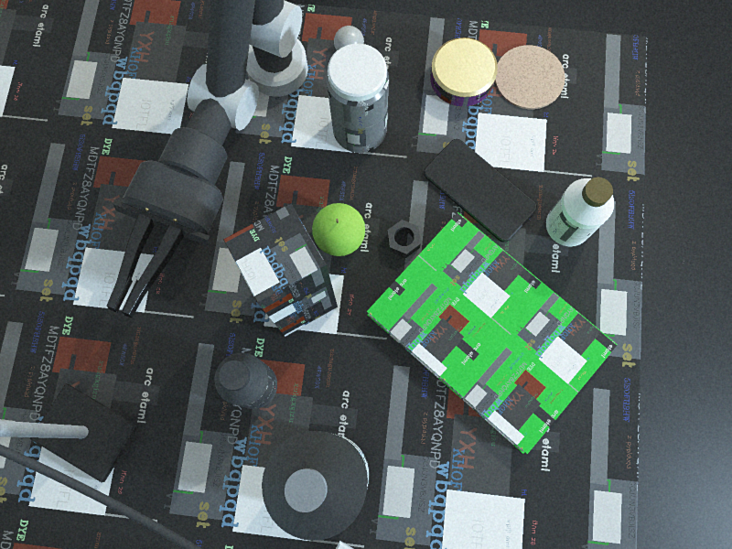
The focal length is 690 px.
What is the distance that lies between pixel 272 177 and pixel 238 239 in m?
0.253

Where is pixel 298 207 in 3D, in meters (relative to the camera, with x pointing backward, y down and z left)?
(-0.883, -0.086, 0.086)

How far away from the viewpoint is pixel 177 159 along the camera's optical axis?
79.6 centimetres

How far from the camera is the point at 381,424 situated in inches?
32.15

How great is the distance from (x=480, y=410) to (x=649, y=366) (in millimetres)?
915

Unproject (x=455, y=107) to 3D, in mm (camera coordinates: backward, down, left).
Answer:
(-913, -220, -118)

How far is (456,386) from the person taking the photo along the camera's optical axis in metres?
0.803

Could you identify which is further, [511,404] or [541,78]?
[541,78]

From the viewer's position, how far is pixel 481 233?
84.7 centimetres

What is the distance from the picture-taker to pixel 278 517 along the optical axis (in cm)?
56.0

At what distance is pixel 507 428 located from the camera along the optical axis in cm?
79.1

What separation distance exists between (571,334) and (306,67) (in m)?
0.480

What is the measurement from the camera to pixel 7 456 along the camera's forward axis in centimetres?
56.6

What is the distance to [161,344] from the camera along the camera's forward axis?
2.764ft

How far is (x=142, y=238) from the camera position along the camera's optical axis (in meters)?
0.787

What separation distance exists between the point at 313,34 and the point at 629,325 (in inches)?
22.08

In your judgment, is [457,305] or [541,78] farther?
[541,78]

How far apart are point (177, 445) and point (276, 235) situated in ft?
1.036

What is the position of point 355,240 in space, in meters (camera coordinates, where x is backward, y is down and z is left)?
(-0.824, -0.041, 0.013)

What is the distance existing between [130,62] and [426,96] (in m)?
0.403
